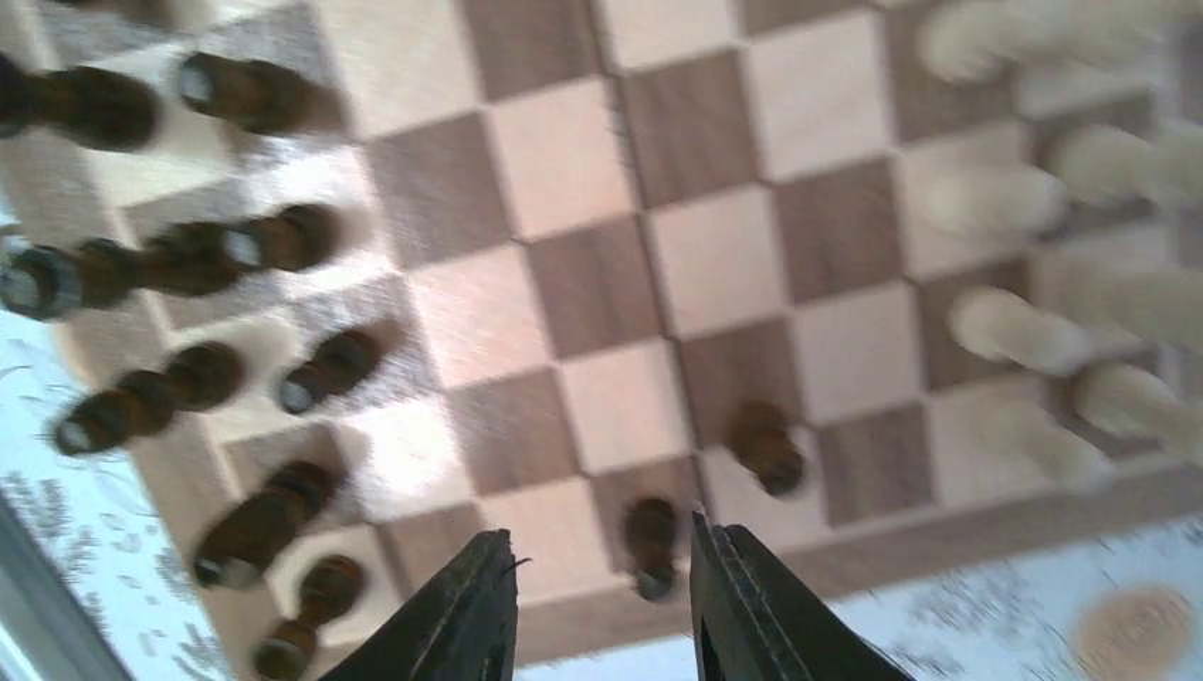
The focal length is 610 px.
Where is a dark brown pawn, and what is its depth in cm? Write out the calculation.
Location: (253, 92)
Opposite edges: (180, 71), (303, 112)
Size in the image = √((303 − 180)² + (112 − 71)²) = 130 px
Actual size ≈ 2.6 cm
Distance = focal length × actual size / size in the image = 610 × 2.6 / 130 = 12.2 cm
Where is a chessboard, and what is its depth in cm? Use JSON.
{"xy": [620, 176], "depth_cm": 13.9}
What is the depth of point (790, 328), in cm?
14.8
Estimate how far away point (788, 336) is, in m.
0.148
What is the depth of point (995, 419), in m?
0.150
